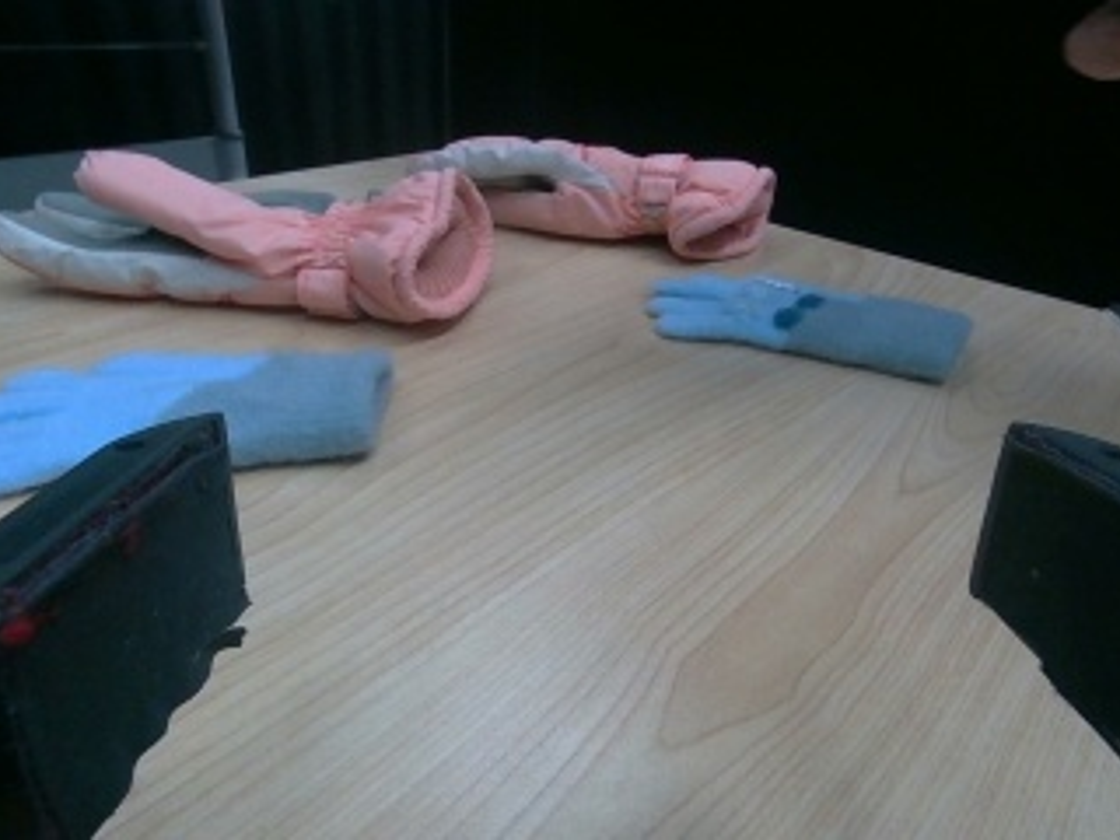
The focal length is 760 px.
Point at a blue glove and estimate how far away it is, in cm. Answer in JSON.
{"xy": [897, 337], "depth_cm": 30.8}
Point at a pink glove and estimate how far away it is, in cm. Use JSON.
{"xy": [390, 257], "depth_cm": 29.1}
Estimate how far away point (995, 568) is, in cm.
8.6
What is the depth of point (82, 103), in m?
1.808
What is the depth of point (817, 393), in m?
0.290
